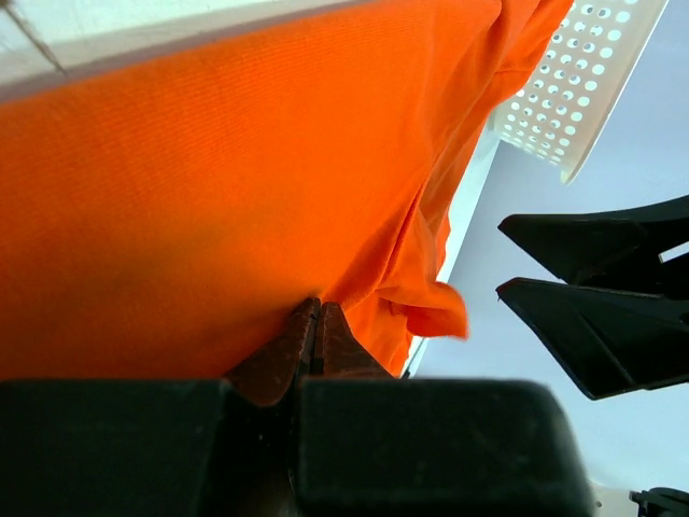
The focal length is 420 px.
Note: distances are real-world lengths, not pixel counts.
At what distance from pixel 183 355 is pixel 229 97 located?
2.25 inches

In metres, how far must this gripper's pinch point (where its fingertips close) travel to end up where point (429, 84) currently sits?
0.090

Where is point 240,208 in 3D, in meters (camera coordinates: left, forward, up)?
(0.021, 0.091, 0.012)

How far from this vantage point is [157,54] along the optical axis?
6.1 centimetres

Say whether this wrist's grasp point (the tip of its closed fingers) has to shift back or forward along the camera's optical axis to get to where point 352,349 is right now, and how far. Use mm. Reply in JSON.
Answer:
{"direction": "back", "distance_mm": 52}

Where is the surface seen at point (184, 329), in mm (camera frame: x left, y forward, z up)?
(33, 92, -15)

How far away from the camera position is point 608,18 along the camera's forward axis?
1.017 feet

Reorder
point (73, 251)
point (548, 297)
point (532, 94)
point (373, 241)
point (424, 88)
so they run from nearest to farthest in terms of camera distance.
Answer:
point (73, 251) < point (424, 88) < point (373, 241) < point (548, 297) < point (532, 94)

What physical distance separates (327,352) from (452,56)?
0.126 meters

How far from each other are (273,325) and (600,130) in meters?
0.330

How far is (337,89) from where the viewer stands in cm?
10.2

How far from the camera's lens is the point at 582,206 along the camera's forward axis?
25.06 inches

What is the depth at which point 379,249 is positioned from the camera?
0.570 feet

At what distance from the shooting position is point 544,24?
0.771ft

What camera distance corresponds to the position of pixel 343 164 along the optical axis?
12.2cm

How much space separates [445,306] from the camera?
0.718 ft

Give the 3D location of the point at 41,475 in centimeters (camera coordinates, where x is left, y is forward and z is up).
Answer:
(2.2, 3.1, -1.6)

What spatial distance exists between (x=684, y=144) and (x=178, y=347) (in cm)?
68.5

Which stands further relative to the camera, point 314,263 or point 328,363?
point 314,263

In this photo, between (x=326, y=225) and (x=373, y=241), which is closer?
(x=326, y=225)

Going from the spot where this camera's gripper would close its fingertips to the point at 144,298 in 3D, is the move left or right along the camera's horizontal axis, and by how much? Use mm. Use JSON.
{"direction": "left", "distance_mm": 30}

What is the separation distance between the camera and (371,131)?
0.419 feet

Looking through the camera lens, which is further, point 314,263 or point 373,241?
point 373,241

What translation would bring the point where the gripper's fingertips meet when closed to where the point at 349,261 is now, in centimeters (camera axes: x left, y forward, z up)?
(-1.0, 1.3, 1.7)

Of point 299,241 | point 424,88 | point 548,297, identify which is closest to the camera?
point 299,241
